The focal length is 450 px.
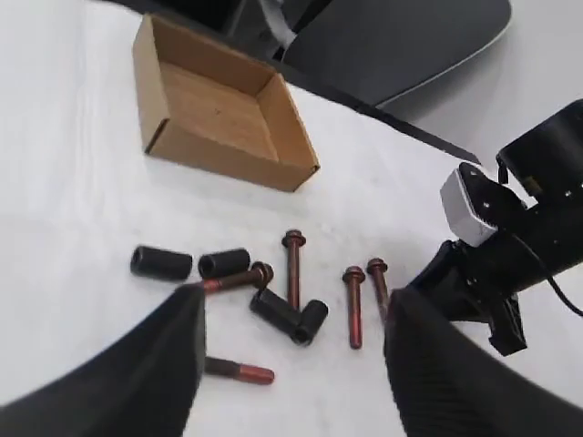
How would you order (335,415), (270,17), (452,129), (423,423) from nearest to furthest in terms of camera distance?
(423,423) → (335,415) → (452,129) → (270,17)

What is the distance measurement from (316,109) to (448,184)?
29.0cm

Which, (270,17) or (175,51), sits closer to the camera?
(175,51)

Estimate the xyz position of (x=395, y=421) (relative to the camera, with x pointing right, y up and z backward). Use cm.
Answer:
(7.5, -16.2, -32.9)

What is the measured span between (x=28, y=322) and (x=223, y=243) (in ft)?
0.463

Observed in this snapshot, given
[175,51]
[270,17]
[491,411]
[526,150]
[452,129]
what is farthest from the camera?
[270,17]

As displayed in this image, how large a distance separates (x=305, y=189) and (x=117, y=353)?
37.8 cm

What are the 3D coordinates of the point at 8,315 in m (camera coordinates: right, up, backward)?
(-0.135, -0.056, -0.216)

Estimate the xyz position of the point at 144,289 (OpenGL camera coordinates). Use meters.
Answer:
(-0.088, -0.054, -0.270)

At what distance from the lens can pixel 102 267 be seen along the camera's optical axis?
263 millimetres

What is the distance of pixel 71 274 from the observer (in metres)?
0.249

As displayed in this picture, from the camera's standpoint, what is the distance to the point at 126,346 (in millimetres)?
84

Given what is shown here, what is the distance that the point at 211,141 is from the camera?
0.346m

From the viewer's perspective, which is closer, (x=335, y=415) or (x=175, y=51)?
(x=335, y=415)

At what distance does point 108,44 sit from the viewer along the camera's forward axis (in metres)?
0.415

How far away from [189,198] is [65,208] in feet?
0.299

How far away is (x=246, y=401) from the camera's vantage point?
0.867 ft

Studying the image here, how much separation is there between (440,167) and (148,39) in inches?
21.21

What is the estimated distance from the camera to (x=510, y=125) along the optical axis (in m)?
0.923

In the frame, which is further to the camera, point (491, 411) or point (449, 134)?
point (449, 134)

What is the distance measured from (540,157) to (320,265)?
189 millimetres

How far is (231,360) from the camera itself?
26.7 centimetres

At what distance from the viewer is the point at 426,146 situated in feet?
2.614
